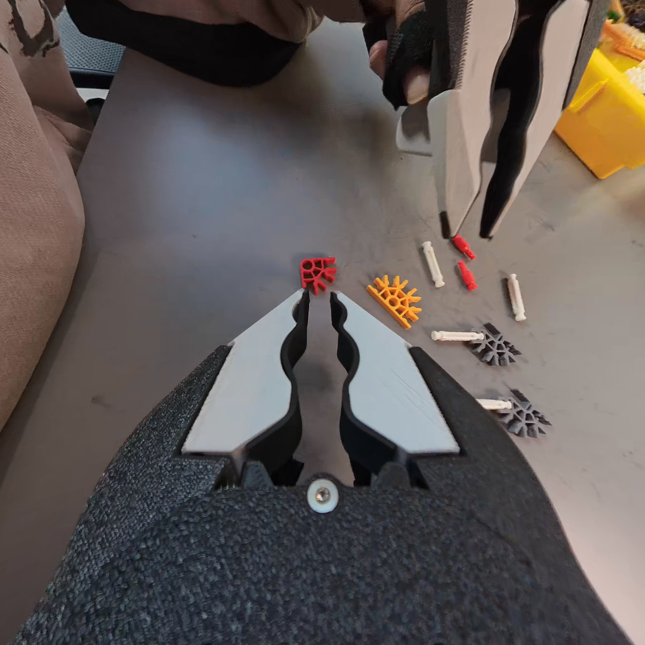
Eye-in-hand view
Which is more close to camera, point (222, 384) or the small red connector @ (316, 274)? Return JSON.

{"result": "point (222, 384)"}

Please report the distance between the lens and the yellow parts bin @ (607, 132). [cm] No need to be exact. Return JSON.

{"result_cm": 20}

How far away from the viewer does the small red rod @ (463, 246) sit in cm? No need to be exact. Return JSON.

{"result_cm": 19}

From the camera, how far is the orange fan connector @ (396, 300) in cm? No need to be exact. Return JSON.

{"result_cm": 17}

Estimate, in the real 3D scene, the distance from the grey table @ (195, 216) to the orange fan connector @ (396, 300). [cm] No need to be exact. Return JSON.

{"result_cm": 14}

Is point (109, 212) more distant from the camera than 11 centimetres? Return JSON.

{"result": true}

